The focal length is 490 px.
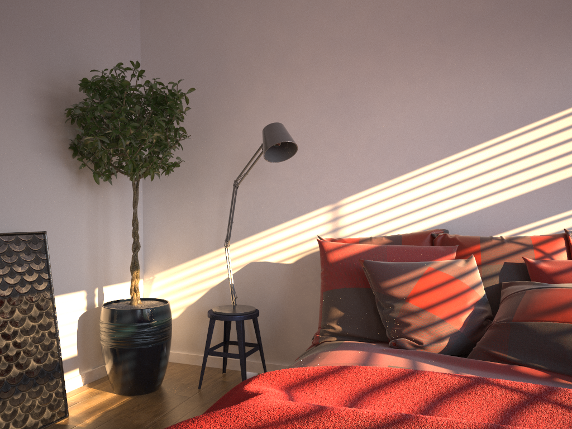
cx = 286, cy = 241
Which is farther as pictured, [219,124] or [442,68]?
[219,124]

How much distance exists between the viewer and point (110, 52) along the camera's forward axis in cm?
338

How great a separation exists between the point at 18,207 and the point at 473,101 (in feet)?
8.69

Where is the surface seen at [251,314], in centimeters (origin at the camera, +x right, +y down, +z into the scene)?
(-22, 46, 311)

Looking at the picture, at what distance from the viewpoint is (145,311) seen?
116 inches

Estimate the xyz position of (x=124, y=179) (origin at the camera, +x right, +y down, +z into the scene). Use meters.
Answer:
(-1.16, -0.45, 3.55)

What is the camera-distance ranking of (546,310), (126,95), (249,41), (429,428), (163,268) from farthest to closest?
(163,268) → (249,41) → (126,95) → (546,310) → (429,428)

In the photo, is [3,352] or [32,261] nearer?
[3,352]

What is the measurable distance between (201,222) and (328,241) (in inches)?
40.9

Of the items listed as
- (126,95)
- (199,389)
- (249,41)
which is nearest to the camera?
(126,95)

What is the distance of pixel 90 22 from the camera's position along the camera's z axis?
3.20 m

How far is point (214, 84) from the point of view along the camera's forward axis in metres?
3.48

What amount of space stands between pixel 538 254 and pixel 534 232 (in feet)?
1.13

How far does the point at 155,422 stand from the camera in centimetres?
264

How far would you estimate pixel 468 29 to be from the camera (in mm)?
2877

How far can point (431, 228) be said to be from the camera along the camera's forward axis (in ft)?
9.87

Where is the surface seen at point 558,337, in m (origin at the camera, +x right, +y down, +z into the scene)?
(1.01, 0.36, 1.83)

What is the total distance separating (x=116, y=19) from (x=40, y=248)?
176 cm

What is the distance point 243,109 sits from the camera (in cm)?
341

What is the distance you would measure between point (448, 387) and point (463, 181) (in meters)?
1.80

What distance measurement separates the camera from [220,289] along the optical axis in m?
3.55

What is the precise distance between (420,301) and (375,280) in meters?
0.24

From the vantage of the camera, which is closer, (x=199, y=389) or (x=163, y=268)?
(x=199, y=389)
